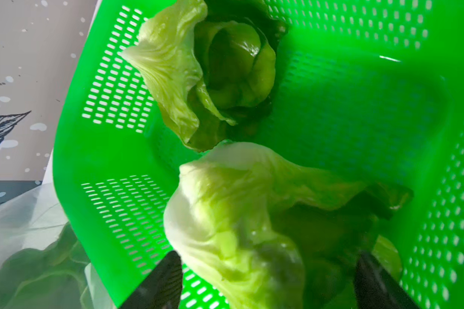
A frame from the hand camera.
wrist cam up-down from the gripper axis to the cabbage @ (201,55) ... Up by 4.6 centimeters
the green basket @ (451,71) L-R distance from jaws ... Right by 11.8 centimeters
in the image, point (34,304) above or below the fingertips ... Below
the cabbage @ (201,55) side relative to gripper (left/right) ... Left
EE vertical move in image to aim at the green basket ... Up
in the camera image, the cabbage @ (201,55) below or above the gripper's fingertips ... Above
